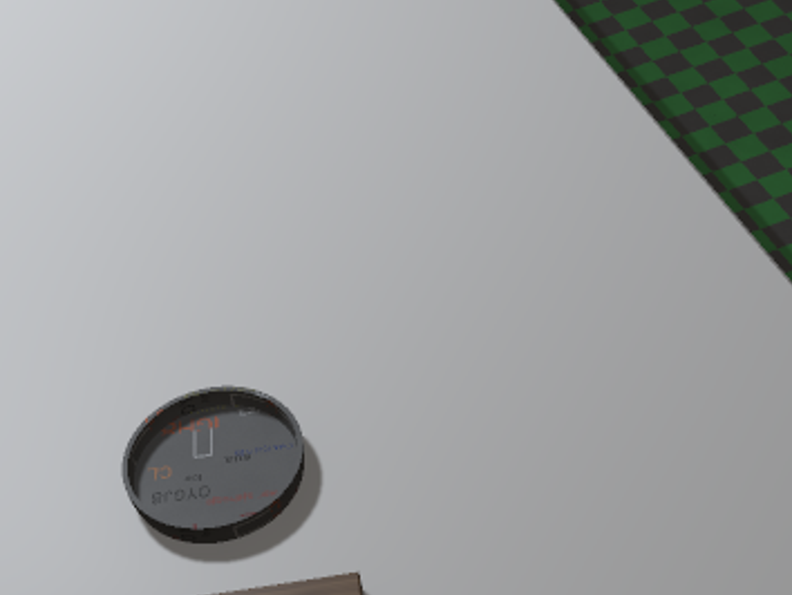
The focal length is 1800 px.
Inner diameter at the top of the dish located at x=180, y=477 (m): 0.056 metres
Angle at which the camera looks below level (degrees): 44 deg
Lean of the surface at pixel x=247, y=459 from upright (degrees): 90 deg
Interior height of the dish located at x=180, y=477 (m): 0.007 metres
